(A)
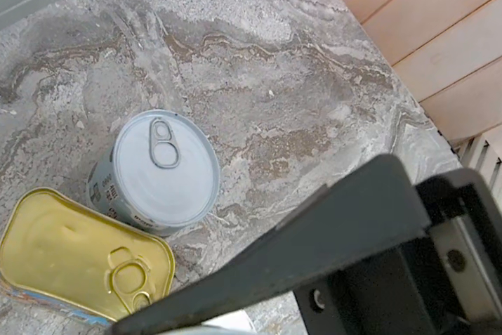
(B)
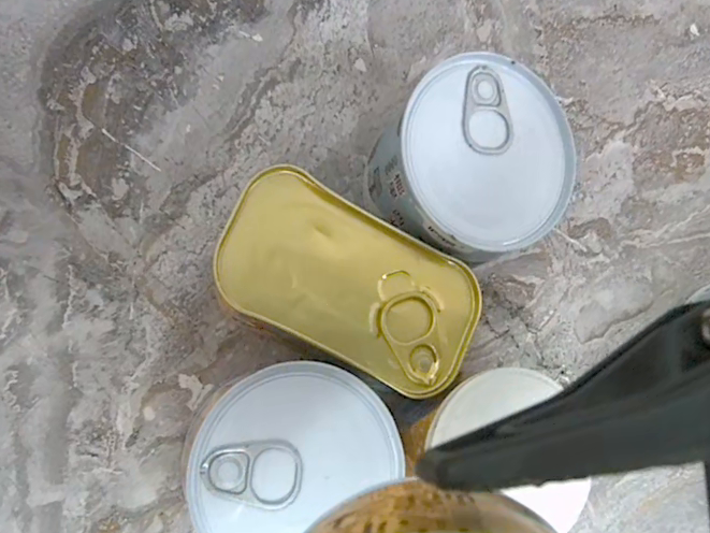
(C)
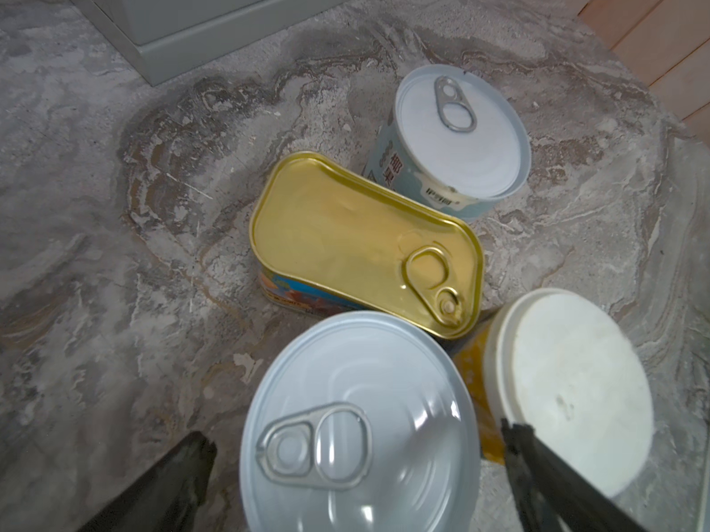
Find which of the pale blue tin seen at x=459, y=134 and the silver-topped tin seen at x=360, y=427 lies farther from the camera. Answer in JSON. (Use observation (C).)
{"value": "pale blue tin"}
